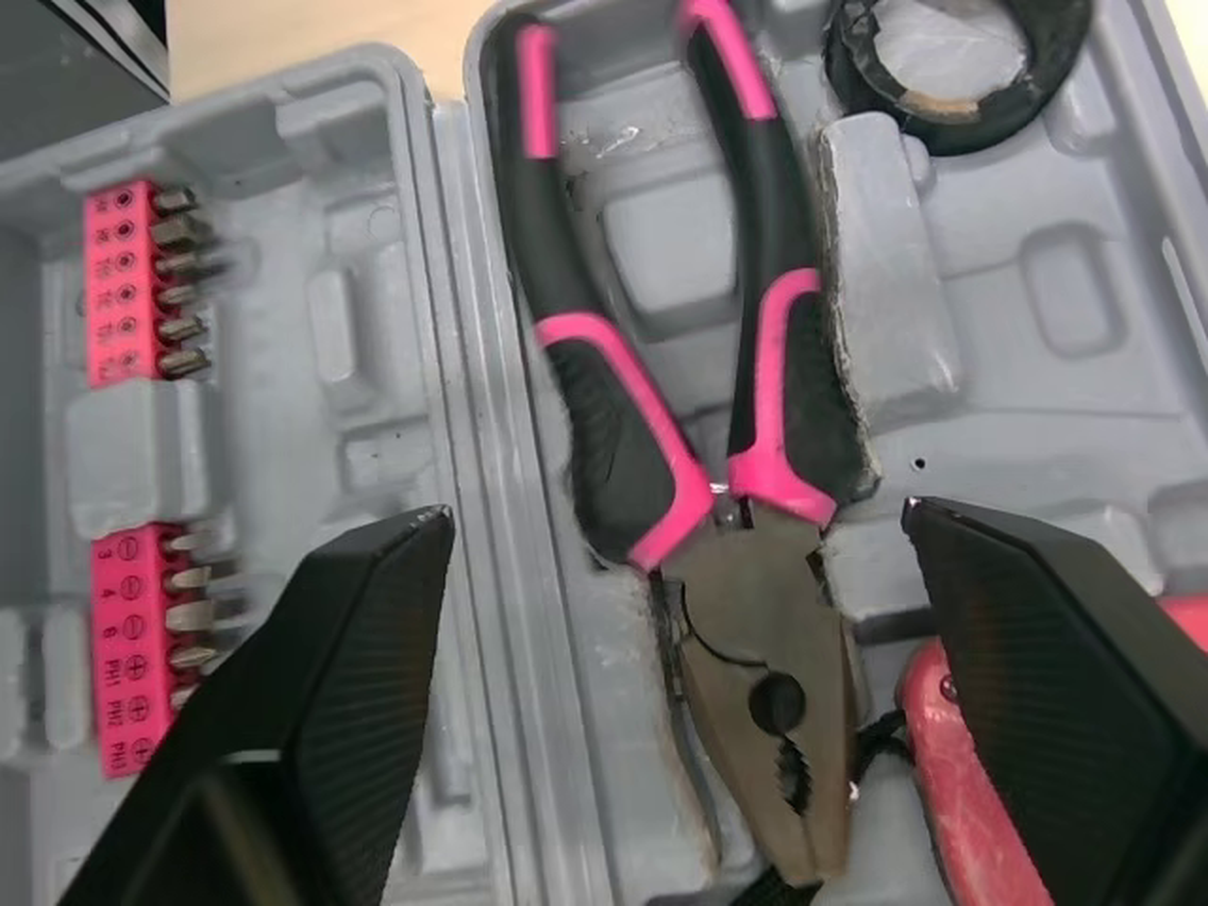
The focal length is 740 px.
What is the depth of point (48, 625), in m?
0.149
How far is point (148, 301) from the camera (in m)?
0.158
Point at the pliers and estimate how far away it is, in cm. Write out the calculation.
Position in the image: (761, 646)
Edges: (570, 467), (848, 407)
Size in the image = √((848 - 570)² + (467 - 407)²) = 284 px
Real size ≈ 5.0 cm
Depth = focal length · real size / size in the image = 740 · 5.0 / 284 = 13.0 cm
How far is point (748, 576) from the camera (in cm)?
12.4
